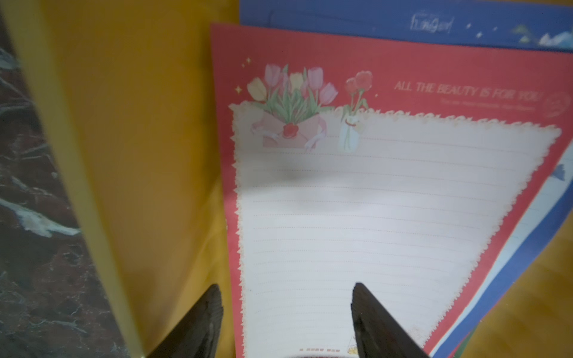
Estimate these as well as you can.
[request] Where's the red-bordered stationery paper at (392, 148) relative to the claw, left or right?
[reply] right
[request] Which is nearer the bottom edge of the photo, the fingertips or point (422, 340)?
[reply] Point (422, 340) is closer to the bottom edge than the fingertips.
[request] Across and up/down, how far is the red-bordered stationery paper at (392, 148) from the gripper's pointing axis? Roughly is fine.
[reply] It's 6 centimetres right and 5 centimetres up in the gripper's frame.
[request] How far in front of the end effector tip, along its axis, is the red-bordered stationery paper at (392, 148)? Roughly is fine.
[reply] Estimated 4 centimetres.
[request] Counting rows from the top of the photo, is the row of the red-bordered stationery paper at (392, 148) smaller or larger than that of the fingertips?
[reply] The row number is smaller for the red-bordered stationery paper at (392, 148).
